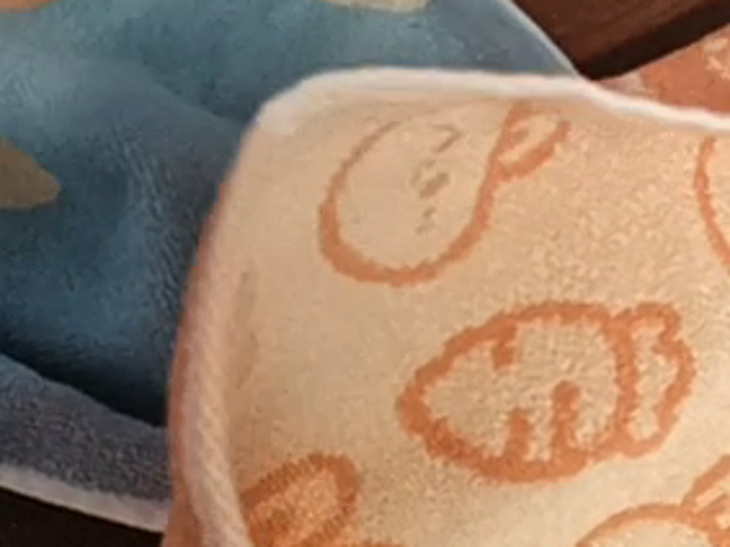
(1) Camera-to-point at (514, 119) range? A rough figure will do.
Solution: About 18 cm.
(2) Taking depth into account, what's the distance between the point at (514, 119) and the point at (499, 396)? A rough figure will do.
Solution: About 6 cm.
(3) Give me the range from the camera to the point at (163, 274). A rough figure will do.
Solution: About 16 cm.
